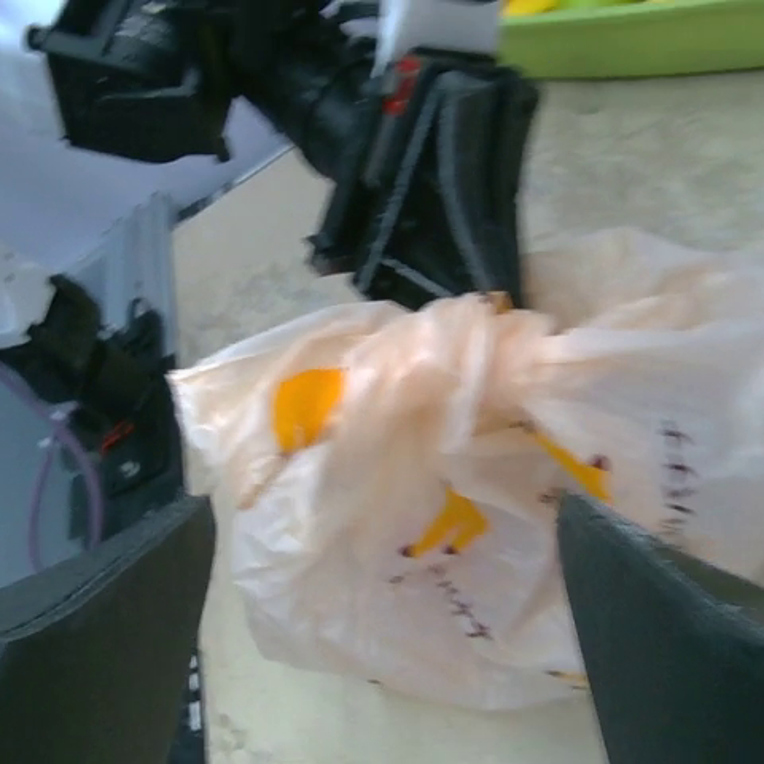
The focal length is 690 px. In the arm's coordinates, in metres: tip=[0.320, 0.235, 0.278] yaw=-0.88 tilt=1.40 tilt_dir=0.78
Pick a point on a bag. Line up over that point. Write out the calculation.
Bag: pixel (393, 428)
Going straight down, the gripper lands at: (633, 695)
Gap right in the image ≈ -0.033 m
Gap up in the image ≈ 0.064 m
Image right, in the arm's axes = (cos(yaw), sin(yaw)) = (cos(-0.88), sin(-0.88)) = (0.637, -0.771)
Image up, in the arm's axes = (-sin(yaw), cos(yaw)) = (0.771, 0.637)
Move = gap right × image right + gap up × image up = -0.033 × (0.637, -0.771) + 0.064 × (0.771, 0.637) = (0.028, 0.066) m
New position = tip + move = (0.320, 0.235) + (0.028, 0.066) = (0.348, 0.301) m
Distance to move = √(0.028² + 0.066²) = 0.072 m
Lined up to begin with (within 0.02 m)? 0.072 ≥ 0.02, so no
